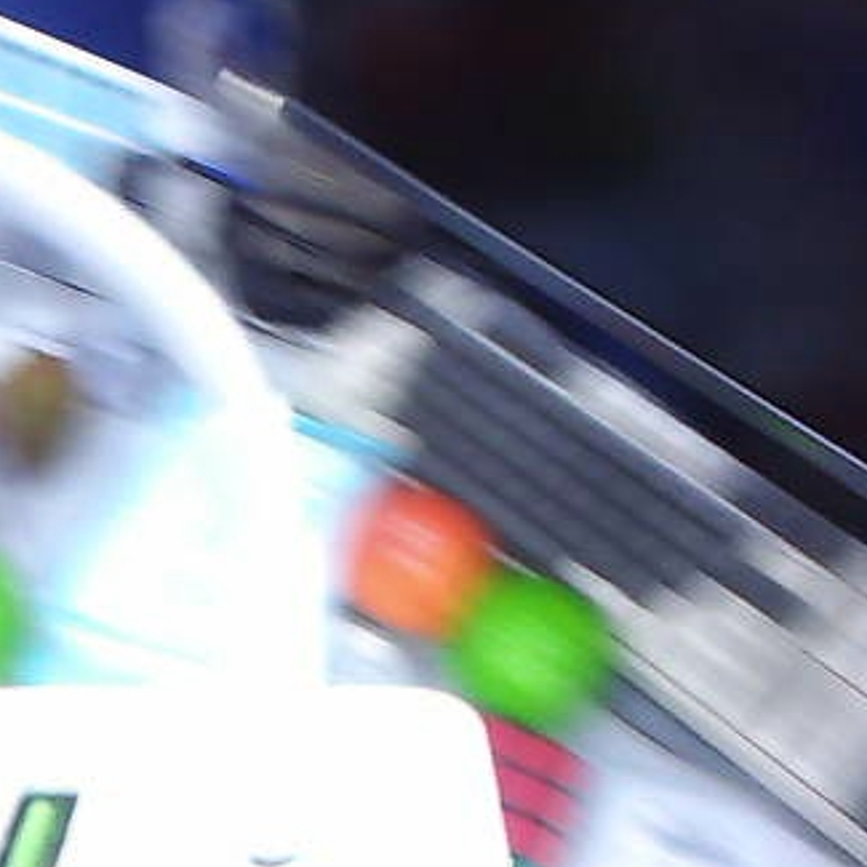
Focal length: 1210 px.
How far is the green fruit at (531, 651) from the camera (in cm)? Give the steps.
Physical span ~ 7.0 cm
Opposite edges: (469, 614), (600, 693)
Span in pixels = sqrt((600 - 469)**2 + (693 - 614)**2) = 153 px
Distance from the camera = focal length * physical span / span in pixels = 1210 * 7.0 / 153 = 55.4 cm
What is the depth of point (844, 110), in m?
0.403
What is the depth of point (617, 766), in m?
0.600
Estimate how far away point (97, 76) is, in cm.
74.0
